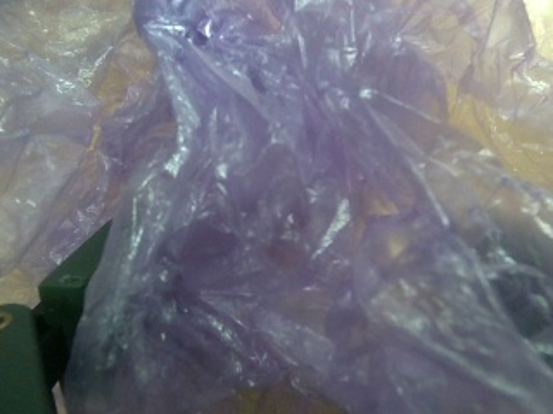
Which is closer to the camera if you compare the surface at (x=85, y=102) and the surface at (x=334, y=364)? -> surface at (x=334, y=364)
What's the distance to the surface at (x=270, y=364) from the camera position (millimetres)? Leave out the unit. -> 68
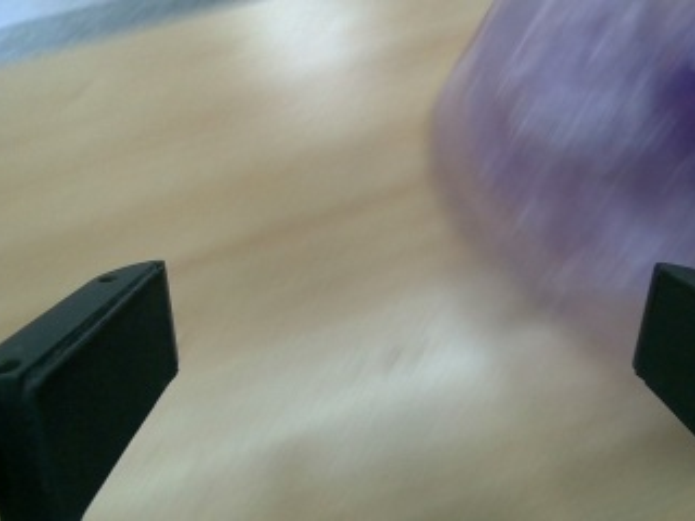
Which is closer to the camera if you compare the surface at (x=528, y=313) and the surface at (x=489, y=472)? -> surface at (x=489, y=472)
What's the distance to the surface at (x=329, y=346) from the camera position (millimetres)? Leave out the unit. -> 194
